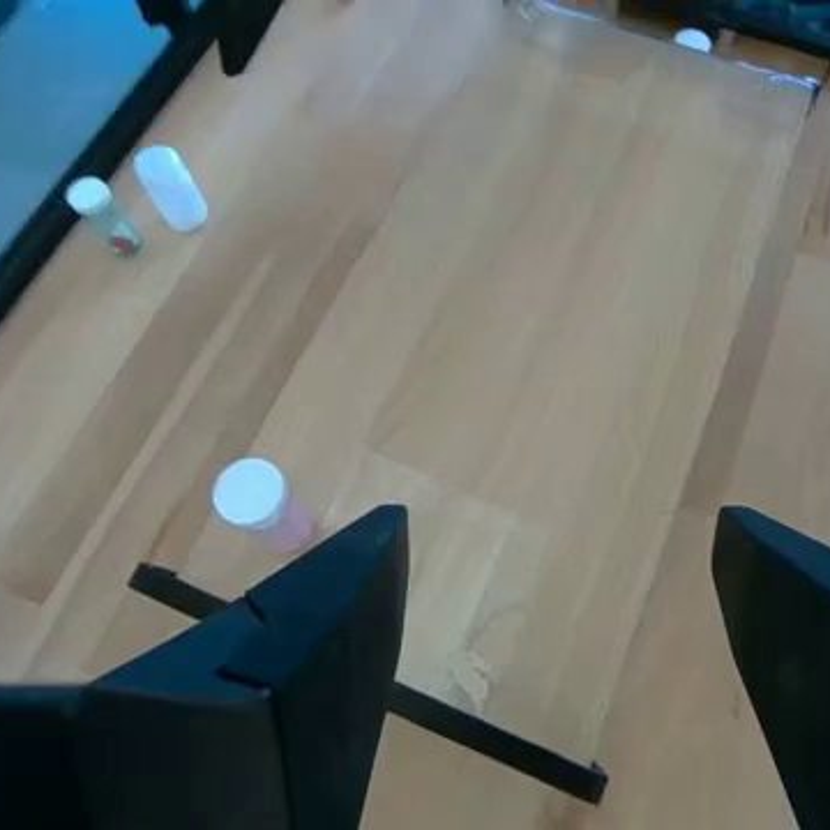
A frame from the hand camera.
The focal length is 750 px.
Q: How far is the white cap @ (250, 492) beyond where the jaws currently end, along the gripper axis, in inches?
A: 6.2
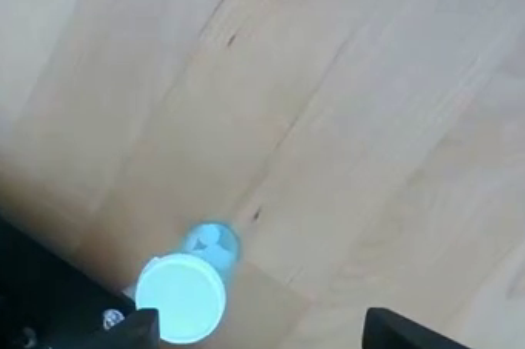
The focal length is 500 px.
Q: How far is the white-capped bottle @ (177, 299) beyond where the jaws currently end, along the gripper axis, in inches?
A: 1.5
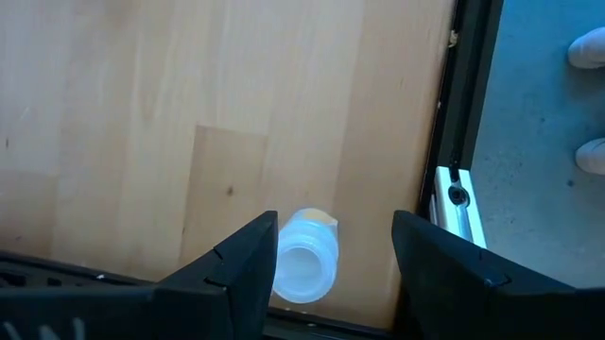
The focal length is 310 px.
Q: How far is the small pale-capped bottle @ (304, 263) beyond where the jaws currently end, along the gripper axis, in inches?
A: 0.5
